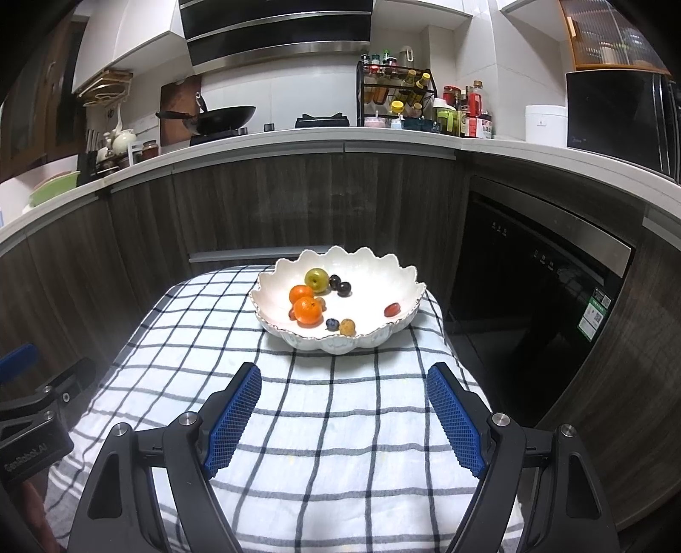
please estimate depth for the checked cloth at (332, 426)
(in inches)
Depth: 10.8 in.
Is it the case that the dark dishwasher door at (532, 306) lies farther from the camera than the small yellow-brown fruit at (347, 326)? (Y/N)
Y
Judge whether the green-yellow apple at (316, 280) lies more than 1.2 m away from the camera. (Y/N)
N
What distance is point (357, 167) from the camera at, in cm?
I'd say 72.7 cm.
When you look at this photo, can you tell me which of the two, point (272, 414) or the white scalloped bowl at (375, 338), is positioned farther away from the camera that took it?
Probably the white scalloped bowl at (375, 338).
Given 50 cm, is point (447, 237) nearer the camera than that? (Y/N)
N
